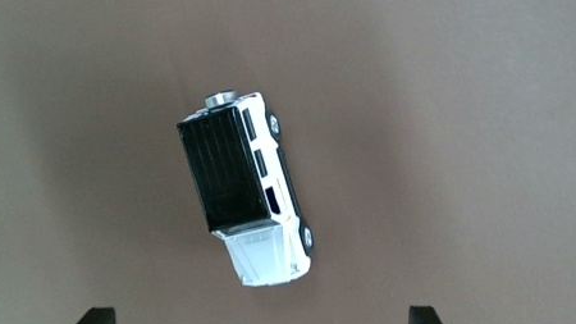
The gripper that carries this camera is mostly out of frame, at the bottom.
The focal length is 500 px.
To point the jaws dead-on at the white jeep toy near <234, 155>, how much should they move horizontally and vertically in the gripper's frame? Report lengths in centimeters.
left by 2.6 cm, up by 3.4 cm
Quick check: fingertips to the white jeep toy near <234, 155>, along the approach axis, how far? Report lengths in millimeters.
roughly 141 mm
